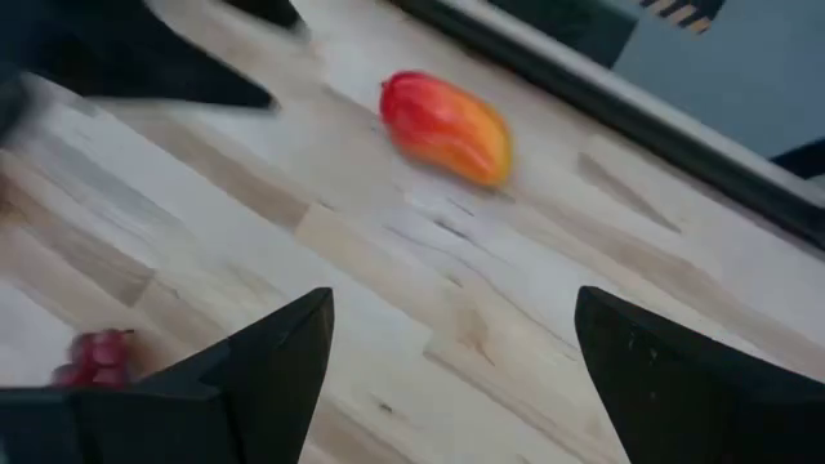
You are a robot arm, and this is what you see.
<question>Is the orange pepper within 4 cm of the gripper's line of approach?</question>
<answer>yes</answer>
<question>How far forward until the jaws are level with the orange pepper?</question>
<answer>23.6 cm</answer>
